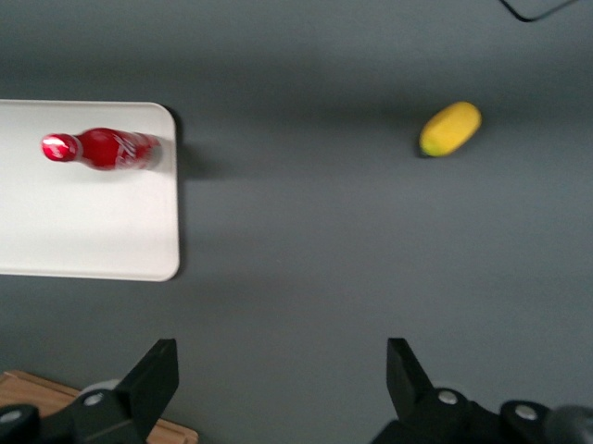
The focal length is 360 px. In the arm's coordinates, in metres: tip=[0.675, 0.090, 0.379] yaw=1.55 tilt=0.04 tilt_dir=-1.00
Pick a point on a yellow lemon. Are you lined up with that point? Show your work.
Yellow lemon: at (454, 124)
Where the gripper would land: (304, 218)
Gap right in the image ≈ 0.197 m
Gap up in the image ≈ 0.127 m
Image right, in the arm's axes = (cos(yaw), sin(yaw)) = (cos(1.55), sin(1.55)) = (0.021, 1.000)
Image up, in the arm's axes = (-sin(yaw), cos(yaw)) = (-1.000, 0.021)
Move = gap right * image right + gap up * image up = 0.197 * (0.021, 1.000) + 0.127 * (-1.000, 0.021) = (-0.123, 0.200) m
Goal = tip + move = (0.675, 0.090) + (-0.123, 0.200) = (0.552, 0.290) m
Distance to move = sqrt((-0.123)^2 + 0.200^2) = 0.235 m
Lined up (within 0.02 m)? 0.235 >= 0.02, so no
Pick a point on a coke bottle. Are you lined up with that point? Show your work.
Coke bottle: at (104, 148)
Where the gripper would land: (304, 218)
Gap right in the image ≈ -0.221 m
Gap up in the image ≈ 0.103 m
Image right, in the arm's axes = (cos(yaw), sin(yaw)) = (cos(1.55), sin(1.55)) = (0.021, 1.000)
Image up, in the arm's axes = (-sin(yaw), cos(yaw)) = (-1.000, 0.021)
Move = gap right * image right + gap up * image up = -0.221 * (0.021, 1.000) + 0.103 * (-1.000, 0.021) = (-0.108, -0.219) m
Goal = tip + move = (0.675, 0.090) + (-0.108, -0.219) = (0.567, -0.129) m
Distance to move = sqrt((-0.108)^2 + (-0.219)^2) = 0.244 m
Lined up (within 0.02 m)? 0.244 >= 0.02, so no
